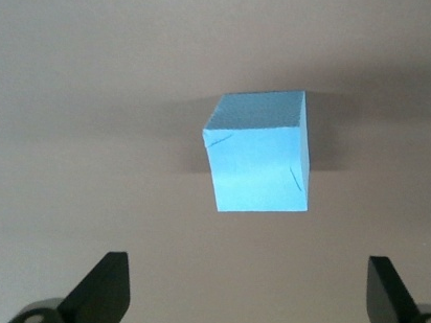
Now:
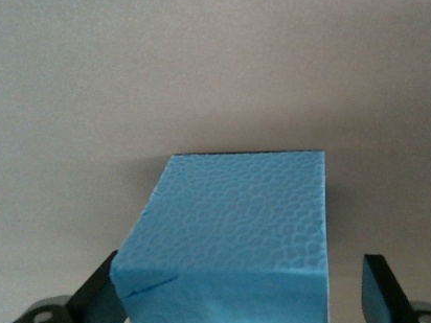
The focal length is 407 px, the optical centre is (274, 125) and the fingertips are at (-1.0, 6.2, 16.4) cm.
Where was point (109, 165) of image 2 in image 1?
[185, 101]
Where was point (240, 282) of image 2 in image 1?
[261, 137]
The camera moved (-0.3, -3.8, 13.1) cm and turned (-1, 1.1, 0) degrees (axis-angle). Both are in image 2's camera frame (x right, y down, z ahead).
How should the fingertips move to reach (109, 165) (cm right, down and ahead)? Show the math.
Match in image 1: (185, 101)
Lens distortion: small
Without the rotation = (185, 101) rotated by (1, -1.1, 0) degrees = (177, 94)
Disparity in y = 94 - 165 = -71 px
Pixels from centre = 94 - 125 = -31 px
Depth = (focal length * move down - pixels from centre * move ahead) / disparity = (407 * (-3.8) - (-31) * 13.1) / (-71) = (-1546.6 - (-406.1)) / (-71) = -1140.5 / (-71) = 16.1 cm
Right of the camera = (x - centre x) * depth / focal length = (109 - 274) * 16.1 / 407 = -6.5 cm
Down from the camera = (y - centre y) * depth / focal length = (165 - 125) * 16.1 / 407 = 1.6 cm
Offset = (right, down, depth) - fingertips = (-6.5, 1.6, 16.1) - (-1.0, 6.2, 16.4) = (-5.5, -4.6, -0.3) cm
Would closing now pinch that exact spot? no
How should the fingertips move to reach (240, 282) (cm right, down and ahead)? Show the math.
Match in image 1: (261, 137)
Lens distortion: small
Without the rotation = (261, 137) rotated by (1, -1.1, 0) degrees = (253, 130)
Disparity in y = 130 - 282 = -152 px
Pixels from centre = 130 - 125 = 5 px
Depth = (focal length * move down - pixels from centre * move ahead) / disparity = (407 * (-3.8) - 5 * 13.1) / (-152) = (-1546.6 - 65.5) / (-152) = -1612.1 / (-152) = 10.6 cm
Right of the camera = (x - centre x) * depth / focal length = (240 - 274) * 10.6 / 407 = -0.9 cm
Down from the camera = (y - centre y) * depth / focal length = (282 - 125) * 10.6 / 407 = 4.1 cm
Offset = (right, down, depth) - fingertips = (-0.9, 4.1, 10.6) - (-1.0, 6.2, 16.4) = (0.1, -2.1, -5.8) cm
Would closing now pinch that exact spot? no
